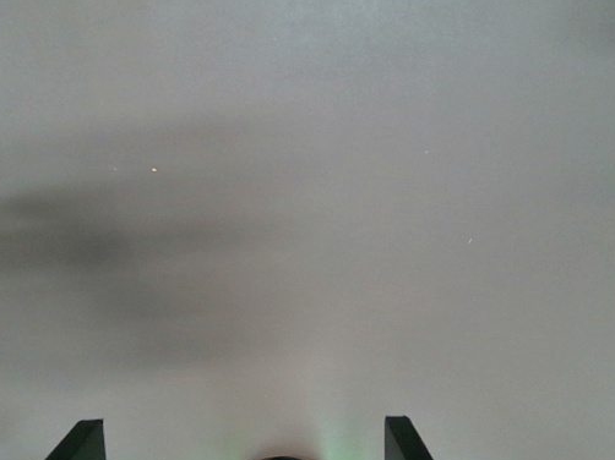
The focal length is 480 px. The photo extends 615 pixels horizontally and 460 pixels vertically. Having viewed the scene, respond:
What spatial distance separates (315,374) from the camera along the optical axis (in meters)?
0.65

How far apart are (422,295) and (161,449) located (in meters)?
0.44

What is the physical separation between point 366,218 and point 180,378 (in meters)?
0.34

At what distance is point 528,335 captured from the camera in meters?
0.66

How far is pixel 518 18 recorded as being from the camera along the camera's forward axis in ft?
1.70

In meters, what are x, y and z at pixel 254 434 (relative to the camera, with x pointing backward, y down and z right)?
(-0.683, 0.304, -0.079)

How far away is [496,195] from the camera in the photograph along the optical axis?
585 millimetres

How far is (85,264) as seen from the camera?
570mm

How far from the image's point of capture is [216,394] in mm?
653

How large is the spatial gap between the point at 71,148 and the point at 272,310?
309 millimetres

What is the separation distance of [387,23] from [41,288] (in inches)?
20.25

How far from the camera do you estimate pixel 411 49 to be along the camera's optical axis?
0.52 metres

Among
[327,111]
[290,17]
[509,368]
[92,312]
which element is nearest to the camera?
[290,17]

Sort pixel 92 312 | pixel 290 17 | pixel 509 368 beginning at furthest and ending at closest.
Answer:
pixel 509 368 > pixel 92 312 > pixel 290 17

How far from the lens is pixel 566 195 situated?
592 millimetres

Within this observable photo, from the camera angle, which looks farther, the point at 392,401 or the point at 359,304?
the point at 392,401

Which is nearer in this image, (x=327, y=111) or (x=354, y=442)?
(x=327, y=111)

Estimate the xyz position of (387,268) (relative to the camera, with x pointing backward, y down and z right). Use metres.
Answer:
(-0.607, 0.049, 0.101)

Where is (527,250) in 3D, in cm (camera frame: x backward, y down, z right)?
(-61.4, 2.6, 27.7)

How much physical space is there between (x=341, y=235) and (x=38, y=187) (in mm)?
362

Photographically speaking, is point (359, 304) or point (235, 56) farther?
point (359, 304)

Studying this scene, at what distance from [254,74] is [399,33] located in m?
0.16

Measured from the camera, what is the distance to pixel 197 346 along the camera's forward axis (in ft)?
2.05
